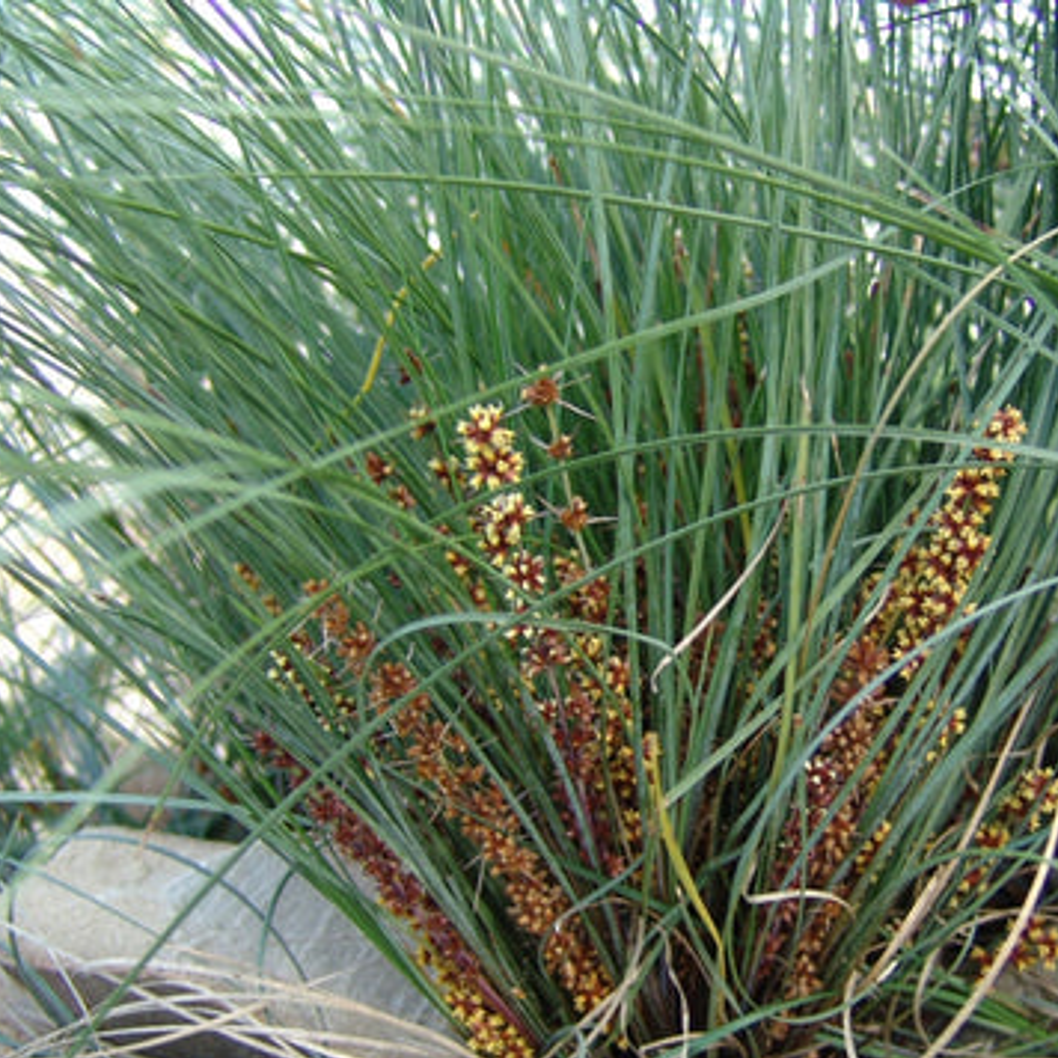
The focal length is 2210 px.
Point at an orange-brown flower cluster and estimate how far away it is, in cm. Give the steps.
Pixel: (866, 717)
Edges: (783, 997), (1008, 408)
Size in pixels = sqrt((1008 - 783)**2 + (997 - 408)**2) = 631 px
True size ~ 24.7 cm
Distance = focal length * true size / size in pixels = 2210 * 24.7 / 631 = 86.5 cm
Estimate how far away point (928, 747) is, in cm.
88.0
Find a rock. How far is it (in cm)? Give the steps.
Pixel: (218, 967)
Edges: (16, 896), (468, 1056)
Size in pixels = sqrt((468 - 16)**2 + (1056 - 896)**2) = 479 px
True size ~ 21.3 cm
Distance = focal length * true size / size in pixels = 2210 * 21.3 / 479 = 98.3 cm
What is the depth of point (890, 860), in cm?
89.4
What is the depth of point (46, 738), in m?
1.34
